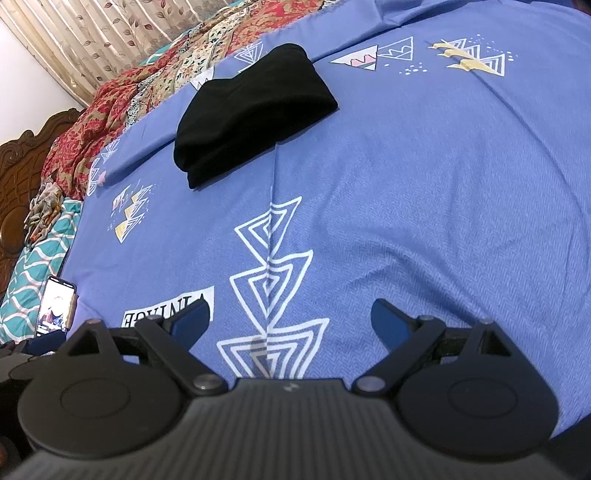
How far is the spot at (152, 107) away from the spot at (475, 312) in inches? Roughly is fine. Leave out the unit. 32
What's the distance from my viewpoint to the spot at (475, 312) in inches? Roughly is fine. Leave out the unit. 5
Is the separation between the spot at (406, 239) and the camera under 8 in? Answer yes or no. Yes.
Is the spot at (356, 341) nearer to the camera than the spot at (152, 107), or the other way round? spot at (356, 341)
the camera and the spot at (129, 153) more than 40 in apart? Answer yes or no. No.
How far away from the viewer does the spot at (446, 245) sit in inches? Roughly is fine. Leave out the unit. 6
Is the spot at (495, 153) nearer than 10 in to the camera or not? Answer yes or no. Yes.
